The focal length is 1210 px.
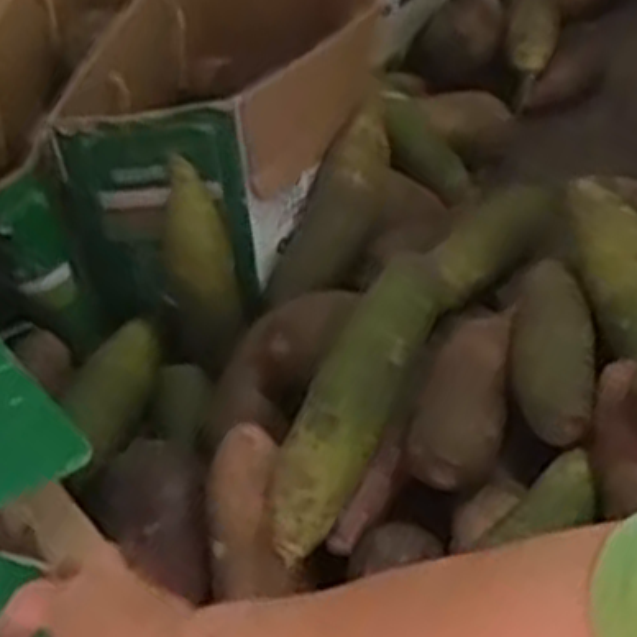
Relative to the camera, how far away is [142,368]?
3.184 ft

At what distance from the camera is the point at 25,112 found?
104.4cm

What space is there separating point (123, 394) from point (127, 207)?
14.8cm

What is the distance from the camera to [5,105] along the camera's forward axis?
101.8 centimetres

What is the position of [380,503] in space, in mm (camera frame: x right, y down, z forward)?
(44, 131, 854)

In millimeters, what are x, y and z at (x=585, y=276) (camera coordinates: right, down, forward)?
(187, -29, 852)

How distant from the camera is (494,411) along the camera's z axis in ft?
2.637

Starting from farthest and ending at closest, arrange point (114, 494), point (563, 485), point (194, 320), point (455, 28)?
1. point (455, 28)
2. point (194, 320)
3. point (114, 494)
4. point (563, 485)

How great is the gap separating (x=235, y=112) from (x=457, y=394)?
273mm

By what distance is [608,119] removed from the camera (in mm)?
1349

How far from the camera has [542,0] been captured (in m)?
1.356

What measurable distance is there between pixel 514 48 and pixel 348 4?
25.3 centimetres

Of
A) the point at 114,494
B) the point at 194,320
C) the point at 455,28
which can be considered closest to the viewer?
the point at 114,494

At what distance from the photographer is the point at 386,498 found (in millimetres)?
855

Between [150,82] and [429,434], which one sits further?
[150,82]

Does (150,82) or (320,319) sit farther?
(150,82)

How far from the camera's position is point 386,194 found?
1.004 meters

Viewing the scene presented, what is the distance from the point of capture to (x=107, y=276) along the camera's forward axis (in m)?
1.023

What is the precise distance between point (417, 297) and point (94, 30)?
45.4cm

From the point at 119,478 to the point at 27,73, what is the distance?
0.400 m

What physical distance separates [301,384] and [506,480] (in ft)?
0.550

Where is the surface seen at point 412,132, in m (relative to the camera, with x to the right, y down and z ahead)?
(0.090, -0.176, 1.163)

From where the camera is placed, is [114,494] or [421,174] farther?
[421,174]
